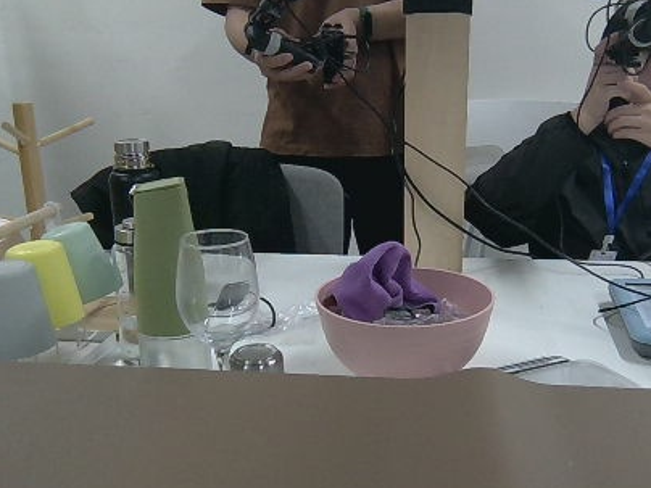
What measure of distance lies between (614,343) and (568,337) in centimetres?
5.7

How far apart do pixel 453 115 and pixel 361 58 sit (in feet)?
1.420

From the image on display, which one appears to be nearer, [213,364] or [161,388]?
[161,388]

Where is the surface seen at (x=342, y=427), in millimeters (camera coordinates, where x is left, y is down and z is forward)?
(-12, 131, 528)

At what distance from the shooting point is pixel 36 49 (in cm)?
255.1

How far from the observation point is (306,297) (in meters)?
1.099

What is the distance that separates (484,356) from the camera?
0.876 metres

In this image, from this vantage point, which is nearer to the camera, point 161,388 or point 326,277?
point 161,388

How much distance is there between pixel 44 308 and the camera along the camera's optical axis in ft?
2.456

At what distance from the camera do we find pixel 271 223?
4.574 ft

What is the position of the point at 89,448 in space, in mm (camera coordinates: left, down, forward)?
(161, 140, 516)

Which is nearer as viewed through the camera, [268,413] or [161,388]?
[268,413]

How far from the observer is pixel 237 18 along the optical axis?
5.183 ft

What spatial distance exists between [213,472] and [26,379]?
0.740 feet

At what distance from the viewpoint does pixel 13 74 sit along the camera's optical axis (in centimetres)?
258.2

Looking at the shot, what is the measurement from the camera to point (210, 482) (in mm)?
469

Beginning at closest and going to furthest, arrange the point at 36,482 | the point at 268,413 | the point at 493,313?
the point at 36,482 → the point at 268,413 → the point at 493,313

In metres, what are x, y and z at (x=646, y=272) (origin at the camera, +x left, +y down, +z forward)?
(-0.510, 0.046, 1.161)

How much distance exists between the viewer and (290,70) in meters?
1.393

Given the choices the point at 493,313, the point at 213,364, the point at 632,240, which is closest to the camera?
the point at 213,364

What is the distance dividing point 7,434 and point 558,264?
3.022ft

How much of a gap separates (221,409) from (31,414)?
0.140 m

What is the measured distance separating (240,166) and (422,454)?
0.984m
